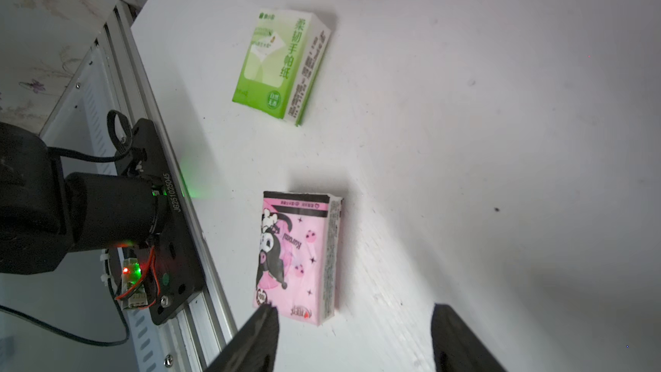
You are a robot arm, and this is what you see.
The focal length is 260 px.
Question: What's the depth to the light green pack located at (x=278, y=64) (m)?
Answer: Around 0.180 m

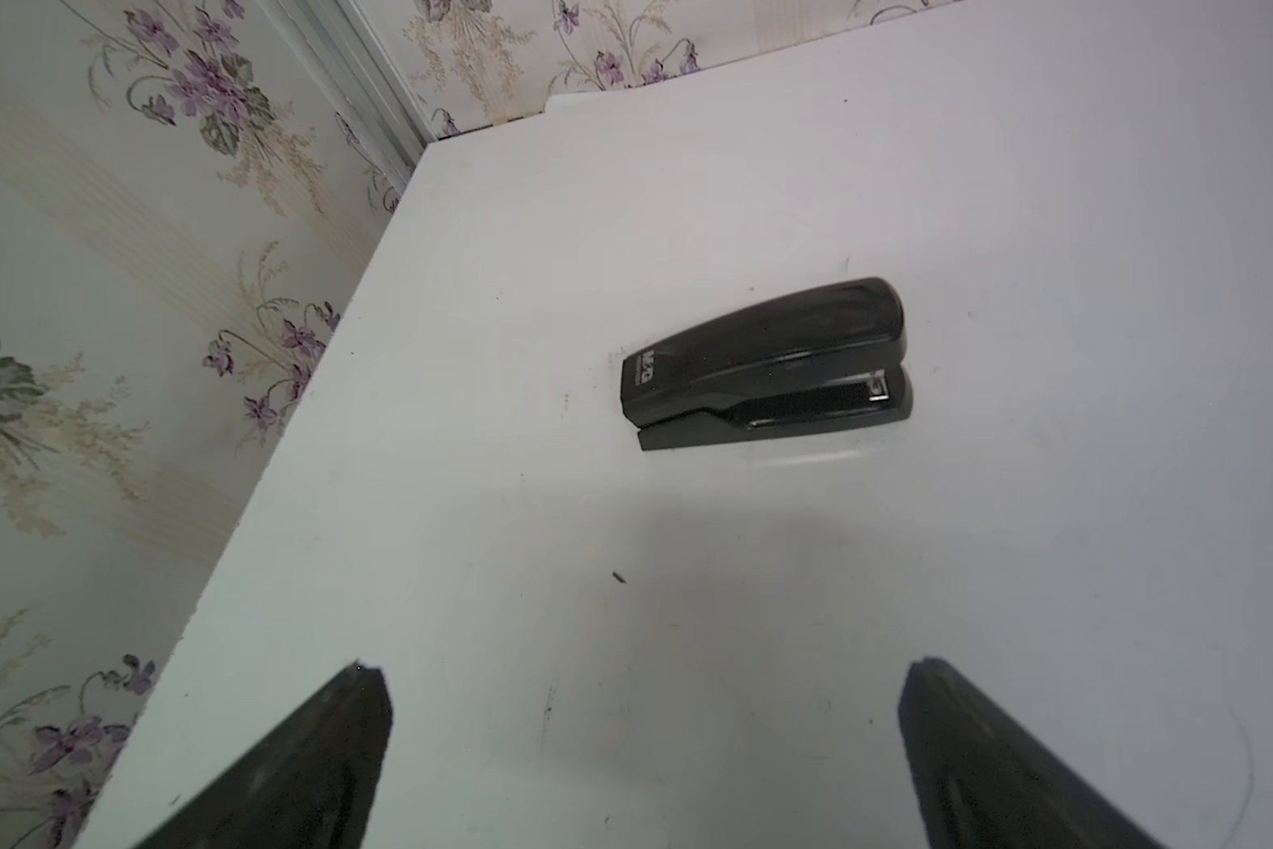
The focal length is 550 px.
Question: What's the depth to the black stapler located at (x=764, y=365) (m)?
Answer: Around 0.185 m

